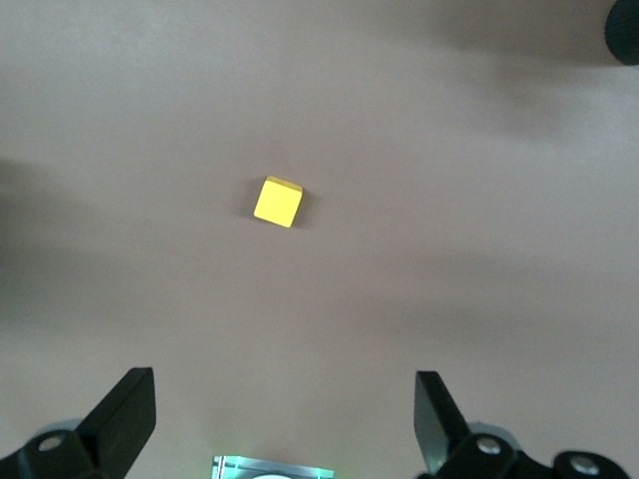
**Question:** How far is the yellow block at (281, 196) from me, looking through this camera in inches? Format: JSON
**Answer:** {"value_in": 22.2}

**Question:** How much is the width of the yellow block at (281, 196) in inches? Format: JSON
**Answer:** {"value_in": 1.9}

